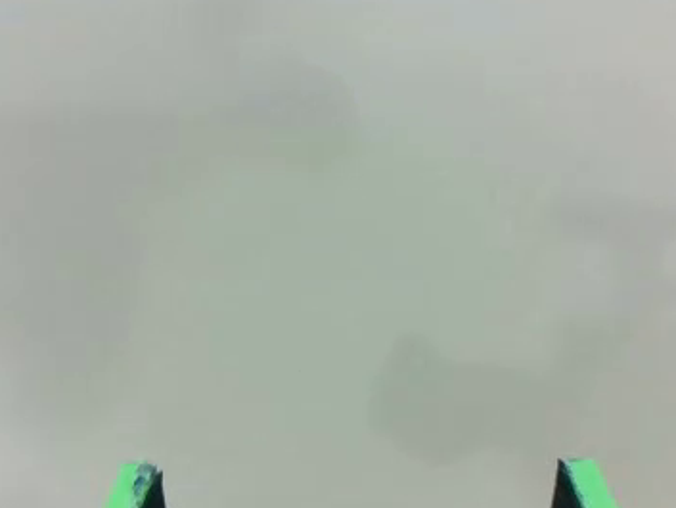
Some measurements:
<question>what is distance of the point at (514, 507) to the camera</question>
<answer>The image puts the point at (514, 507) at a depth of 306 mm.</answer>
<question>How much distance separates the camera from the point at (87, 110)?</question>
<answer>The image puts the point at (87, 110) at a depth of 331 mm.</answer>
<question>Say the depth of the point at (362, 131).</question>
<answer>The camera sees the point at (362, 131) at a depth of 333 mm.</answer>
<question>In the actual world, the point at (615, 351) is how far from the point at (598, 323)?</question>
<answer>The point at (615, 351) and the point at (598, 323) are 17 mm apart.</answer>
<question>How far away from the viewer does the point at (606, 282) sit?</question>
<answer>The distance between the lens and the point at (606, 282) is 324 mm.</answer>
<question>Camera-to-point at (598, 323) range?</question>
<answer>By my estimate, the point at (598, 323) is 321 mm from the camera.</answer>
